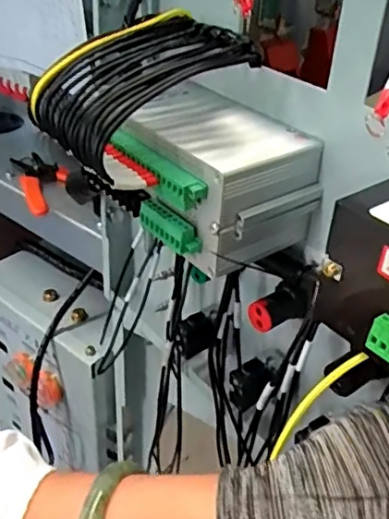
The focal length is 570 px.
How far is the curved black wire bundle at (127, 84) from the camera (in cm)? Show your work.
Opposite edges: (65, 150), (229, 29)
True size ≈ 11.6 cm
Size in the image = √((229 − 65)² + (150 − 29)²) = 204 px
Depth = focal length × true size ÷ size in the image = 570 × 11.6 ÷ 204 = 32.4 cm
